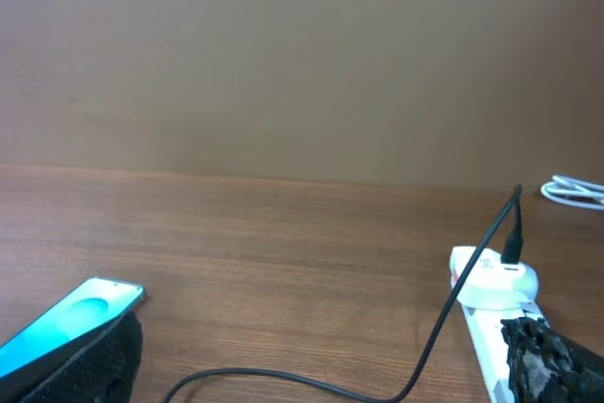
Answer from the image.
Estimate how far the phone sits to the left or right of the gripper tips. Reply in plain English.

Around 0.211 meters to the left.

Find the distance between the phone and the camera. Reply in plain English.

Looks like 0.363 meters.

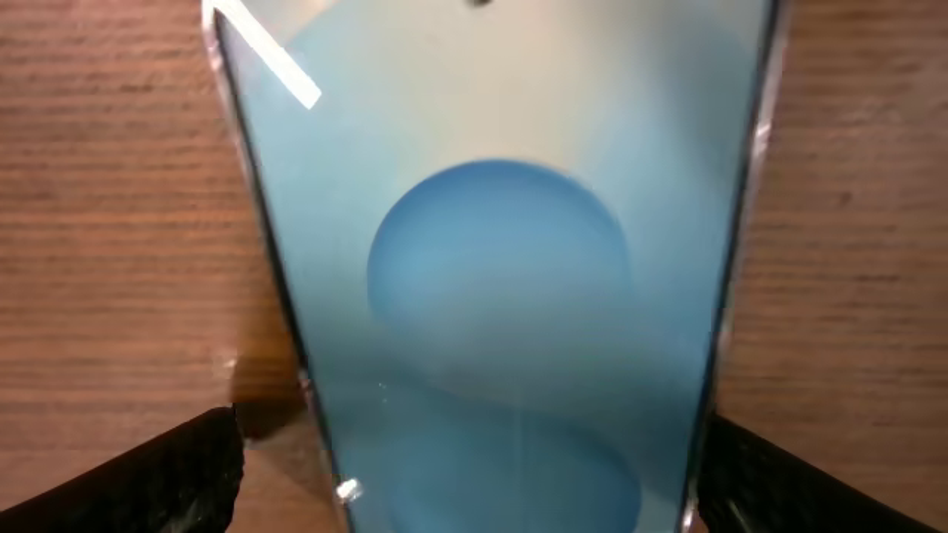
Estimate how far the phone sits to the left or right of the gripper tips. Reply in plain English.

Around 0.005 meters to the right.

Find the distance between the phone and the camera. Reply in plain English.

Looks like 0.073 meters.

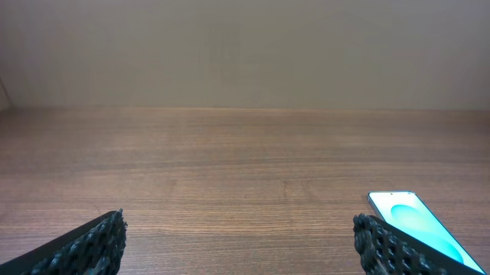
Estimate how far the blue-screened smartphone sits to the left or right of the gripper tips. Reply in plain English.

Around 0.208 meters to the right.

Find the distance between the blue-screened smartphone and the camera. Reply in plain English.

Looks like 0.333 meters.

